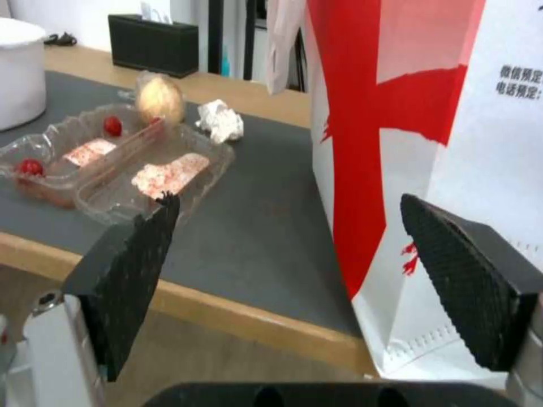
**Question:** Report the depth value at point (x=83, y=332).
**Answer:** 2.8 inches

**Question:** What's the distance between point (x=479, y=329) and point (x=83, y=332)?
**Answer:** 4.4 inches

**Question:** In this picture, how far from the camera is point (x=309, y=296)?
**Answer:** 9.9 inches

**Question:** How far is point (x=203, y=34) from me, looking through this camera?
**Answer:** 42.4 inches

